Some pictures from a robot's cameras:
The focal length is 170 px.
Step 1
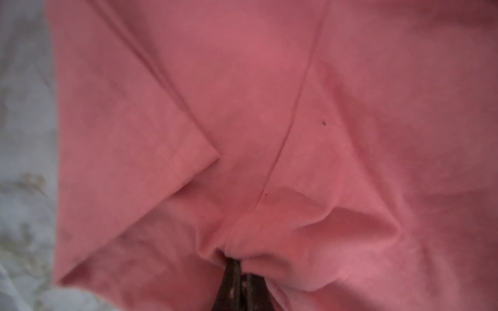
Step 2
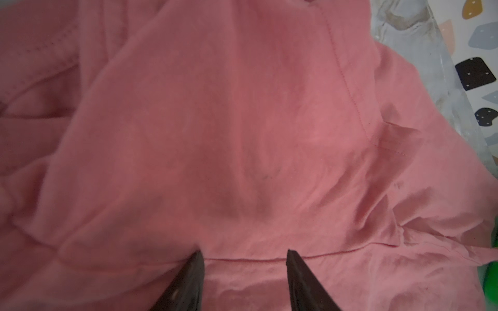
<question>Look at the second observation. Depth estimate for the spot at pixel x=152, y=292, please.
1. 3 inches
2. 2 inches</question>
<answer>1.</answer>
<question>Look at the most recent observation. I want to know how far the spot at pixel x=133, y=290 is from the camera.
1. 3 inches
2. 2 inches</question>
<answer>1.</answer>
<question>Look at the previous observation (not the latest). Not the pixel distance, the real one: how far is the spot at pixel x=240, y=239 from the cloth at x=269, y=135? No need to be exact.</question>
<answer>2 inches</answer>
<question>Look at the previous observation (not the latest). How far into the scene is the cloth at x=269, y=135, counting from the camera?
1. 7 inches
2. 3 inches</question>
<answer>2.</answer>
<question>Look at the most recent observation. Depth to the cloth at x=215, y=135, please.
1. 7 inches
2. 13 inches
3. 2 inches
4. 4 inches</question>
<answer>4.</answer>
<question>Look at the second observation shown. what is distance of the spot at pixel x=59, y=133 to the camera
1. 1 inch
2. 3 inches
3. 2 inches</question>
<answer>2.</answer>
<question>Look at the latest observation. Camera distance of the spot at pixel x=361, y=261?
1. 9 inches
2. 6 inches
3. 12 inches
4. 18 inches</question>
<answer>2.</answer>
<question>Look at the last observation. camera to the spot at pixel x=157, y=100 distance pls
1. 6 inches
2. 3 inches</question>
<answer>2.</answer>
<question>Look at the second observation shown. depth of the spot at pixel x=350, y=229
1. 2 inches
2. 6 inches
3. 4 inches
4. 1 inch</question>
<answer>2.</answer>
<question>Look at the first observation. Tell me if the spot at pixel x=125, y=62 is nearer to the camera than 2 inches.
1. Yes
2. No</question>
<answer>2.</answer>
